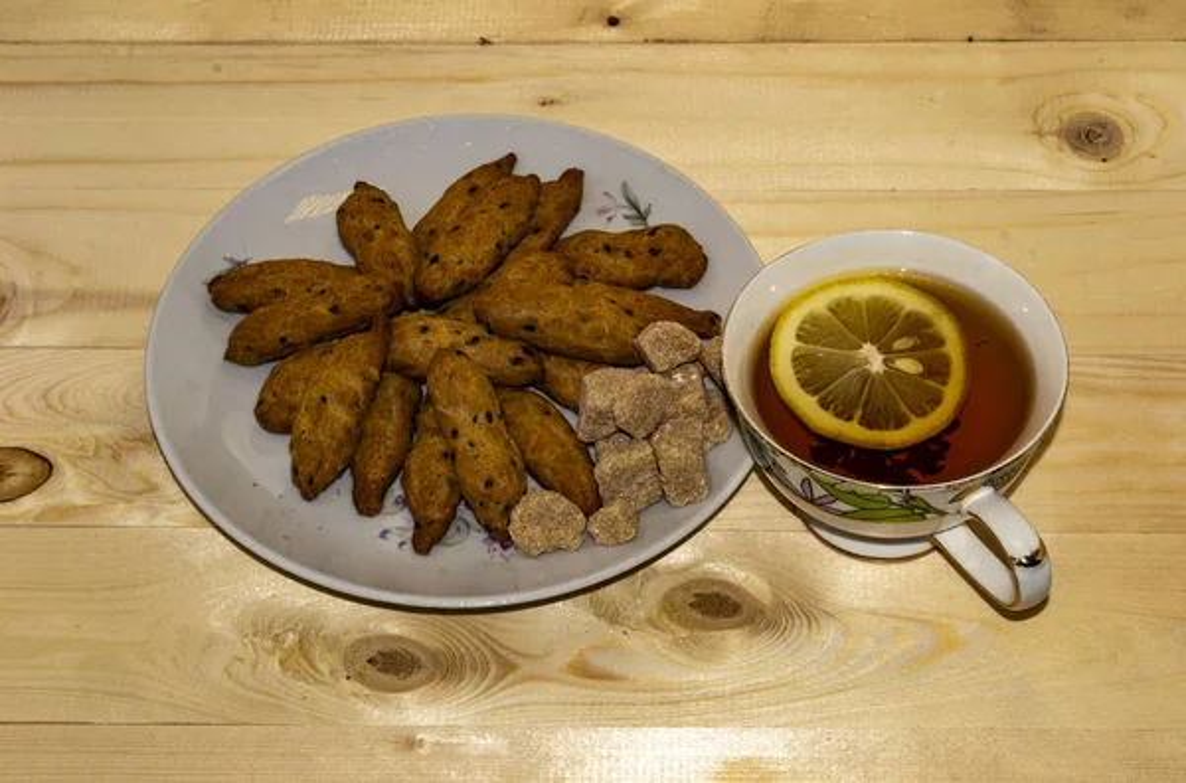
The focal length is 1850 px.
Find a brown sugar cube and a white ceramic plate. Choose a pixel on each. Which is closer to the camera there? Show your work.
Brown sugar cube: at (680, 461), depth ≈ 55.0 cm
White ceramic plate: at (307, 228), depth ≈ 62.5 cm
Compare the depths: 55.0 < 62.5
Closer: brown sugar cube
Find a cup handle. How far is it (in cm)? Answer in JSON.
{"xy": [1011, 542], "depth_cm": 49.8}
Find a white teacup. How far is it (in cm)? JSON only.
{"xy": [926, 501], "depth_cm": 50.5}
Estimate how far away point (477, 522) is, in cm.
56.5
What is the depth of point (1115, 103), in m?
0.681
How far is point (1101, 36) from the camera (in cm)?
69.9
